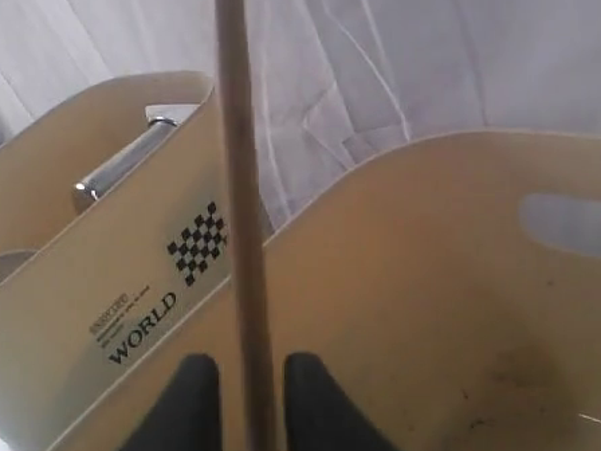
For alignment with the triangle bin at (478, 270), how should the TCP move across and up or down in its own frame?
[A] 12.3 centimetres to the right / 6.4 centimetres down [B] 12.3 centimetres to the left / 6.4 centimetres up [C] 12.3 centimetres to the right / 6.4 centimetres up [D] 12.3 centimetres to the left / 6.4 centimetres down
A
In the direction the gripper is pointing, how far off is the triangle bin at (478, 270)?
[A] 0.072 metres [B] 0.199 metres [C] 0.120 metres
B
